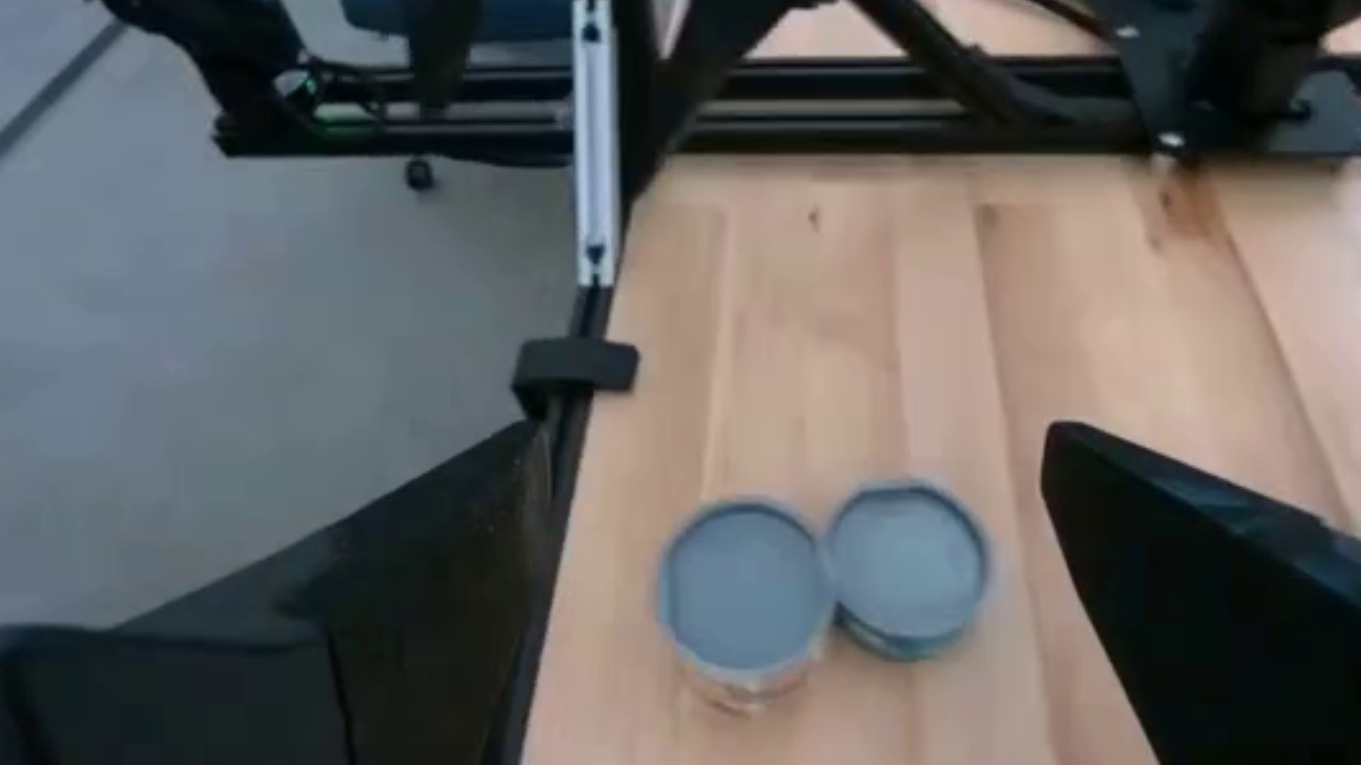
[request] Would you mind estimating how wide the can seen at (745,582) is (cm)? Just the number.
[reply] 6.0
[request] Looking at this photo, what's the depth of the can seen at (745,582) (cm)? Just the number.
[reply] 29.6
